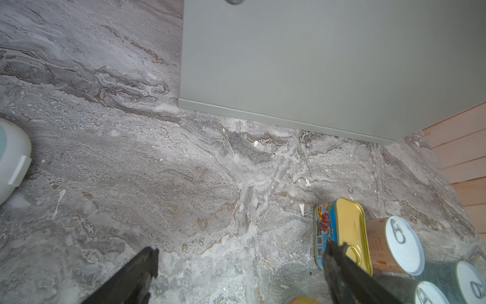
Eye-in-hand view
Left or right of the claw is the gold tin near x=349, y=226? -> Right.
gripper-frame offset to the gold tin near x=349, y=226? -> Right 6.5 inches / down 4.3 inches / forward 4.6 inches.
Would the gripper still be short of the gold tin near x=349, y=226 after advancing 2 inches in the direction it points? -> Yes.
